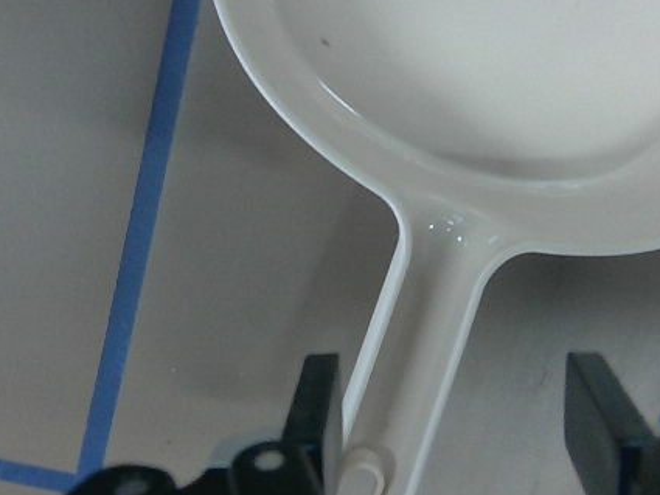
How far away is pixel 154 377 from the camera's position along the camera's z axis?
31.2 centimetres

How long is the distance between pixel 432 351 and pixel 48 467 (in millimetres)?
189

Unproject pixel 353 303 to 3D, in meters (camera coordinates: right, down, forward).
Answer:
(0.010, 0.023, 0.303)

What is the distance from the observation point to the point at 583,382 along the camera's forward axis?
0.135 metres

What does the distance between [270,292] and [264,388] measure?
42mm

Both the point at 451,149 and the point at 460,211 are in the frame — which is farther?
the point at 451,149

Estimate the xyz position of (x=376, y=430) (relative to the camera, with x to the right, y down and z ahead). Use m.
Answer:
(0.014, 0.054, 0.217)

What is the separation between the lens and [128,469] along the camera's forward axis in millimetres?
108

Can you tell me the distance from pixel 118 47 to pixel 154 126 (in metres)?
0.032

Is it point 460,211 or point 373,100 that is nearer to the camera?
point 460,211

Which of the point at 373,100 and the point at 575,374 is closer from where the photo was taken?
the point at 575,374

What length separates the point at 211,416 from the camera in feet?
1.036

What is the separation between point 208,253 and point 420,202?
0.105 metres

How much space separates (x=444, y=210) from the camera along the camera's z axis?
0.229 meters

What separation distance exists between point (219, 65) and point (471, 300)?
134 mm

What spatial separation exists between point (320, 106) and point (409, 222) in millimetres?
68

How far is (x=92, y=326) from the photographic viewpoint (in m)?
0.307

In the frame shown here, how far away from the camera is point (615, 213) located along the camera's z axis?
0.818ft

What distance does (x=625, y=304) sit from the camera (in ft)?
0.989

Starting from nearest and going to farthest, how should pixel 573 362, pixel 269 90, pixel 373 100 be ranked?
pixel 573 362 → pixel 269 90 → pixel 373 100

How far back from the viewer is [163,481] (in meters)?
0.108

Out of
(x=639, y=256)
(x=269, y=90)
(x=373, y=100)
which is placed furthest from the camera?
(x=639, y=256)

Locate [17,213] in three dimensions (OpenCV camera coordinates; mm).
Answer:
(-121, -14, 296)
